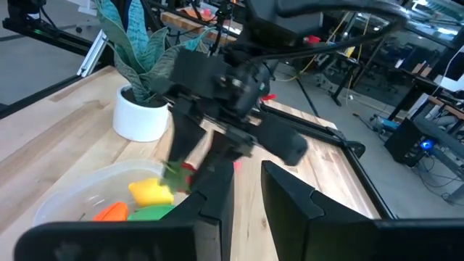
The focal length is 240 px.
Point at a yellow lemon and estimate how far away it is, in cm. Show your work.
Pixel: (152, 194)
Endpoints: (149, 178), (152, 204)
Span in the image = √((152 − 149)² + (204 − 178)²) = 26 px
Actual span ≈ 3.4 cm
Depth = focal length × actual span ÷ span in the image = 240 × 3.4 ÷ 26 = 31.4 cm
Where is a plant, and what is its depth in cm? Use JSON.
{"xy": [143, 61], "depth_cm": 37.8}
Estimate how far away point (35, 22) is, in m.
0.626
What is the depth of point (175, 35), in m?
1.570
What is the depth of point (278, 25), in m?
0.186
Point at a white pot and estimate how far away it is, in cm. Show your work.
Pixel: (139, 122)
Endpoints: (114, 105), (165, 131)
Span in the image = √((165 − 114)² + (131 − 105)²) = 57 px
Actual span ≈ 10.1 cm
Depth = focal length × actual span ÷ span in the image = 240 × 10.1 ÷ 57 = 42.5 cm
